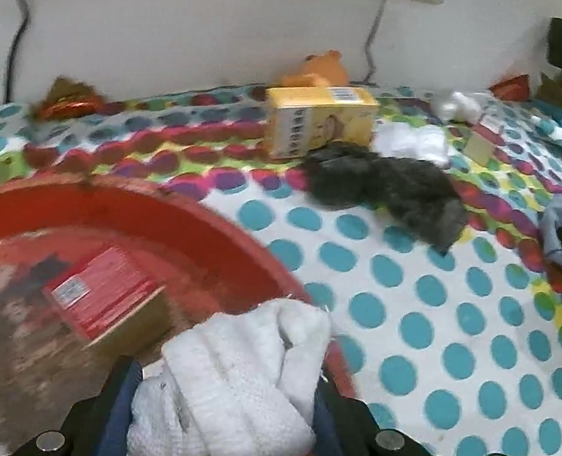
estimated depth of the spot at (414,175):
273 millimeters
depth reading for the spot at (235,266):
211 millimeters
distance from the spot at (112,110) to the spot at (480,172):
362 millimeters
